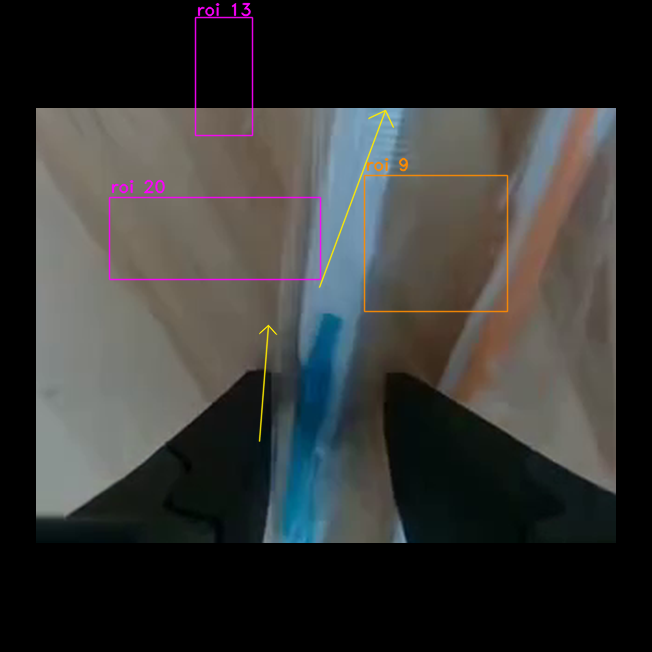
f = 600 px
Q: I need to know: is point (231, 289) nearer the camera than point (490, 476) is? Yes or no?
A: no
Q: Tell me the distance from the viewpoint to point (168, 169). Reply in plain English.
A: Depth: 3.6 inches.
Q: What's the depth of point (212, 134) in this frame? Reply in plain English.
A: 3.6 inches from the camera.
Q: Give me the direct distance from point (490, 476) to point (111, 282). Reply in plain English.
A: That's roughly 2.6 inches.
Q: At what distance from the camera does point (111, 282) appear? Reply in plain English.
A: It's 3.9 inches away.
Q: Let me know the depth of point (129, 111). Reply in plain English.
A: Approximately 3.5 inches.
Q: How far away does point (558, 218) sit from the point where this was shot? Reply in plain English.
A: I'd estimate 4.0 inches.
